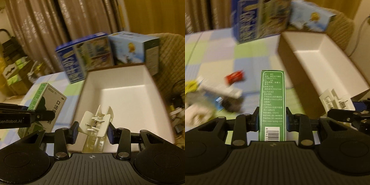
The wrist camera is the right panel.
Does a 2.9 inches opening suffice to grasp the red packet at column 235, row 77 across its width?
Yes
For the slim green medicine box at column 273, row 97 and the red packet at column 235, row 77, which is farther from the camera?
The red packet sits farther back.
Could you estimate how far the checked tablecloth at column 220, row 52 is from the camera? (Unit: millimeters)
About 465 millimeters.
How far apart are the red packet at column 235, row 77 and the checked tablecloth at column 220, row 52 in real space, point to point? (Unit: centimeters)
About 18.6 centimeters, straight-line.
